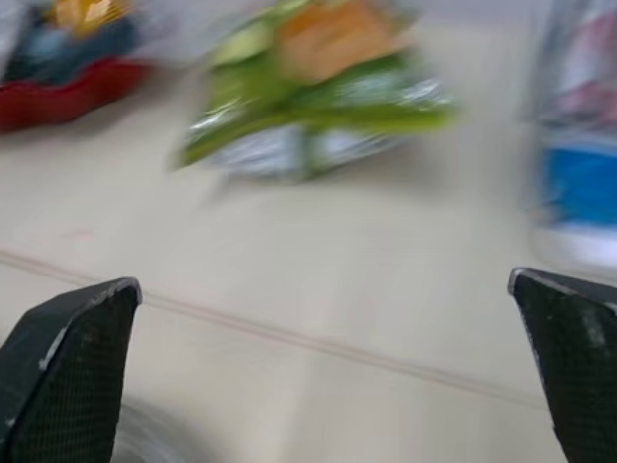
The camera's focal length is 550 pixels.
Input: Where along the depth axis is the spot at (145, 28), counting from the camera (inches)? Tell me briefly.
Output: The depth is 15.7 inches.
Input: What's the camera's distance to the spot at (429, 93) (inches)? Tell me briefly.
Output: 11.2 inches.
Input: Compare the depth of the spot at (565, 105) and the spot at (198, 316); which is closer to the camera? Tell me briefly.
Output: That's the spot at (198, 316).
Input: depth from camera for the spot at (407, 375)
I need it in inches. Tell me briefly.
Output: About 9.2 inches from the camera.
Input: Report the depth value at the spot at (246, 119). I need it in inches. Tell me briefly.
Output: 11.8 inches from the camera.
Input: Range to the spot at (595, 223) (inches)? Tell me briefly.
Output: Roughly 10.9 inches from the viewpoint.
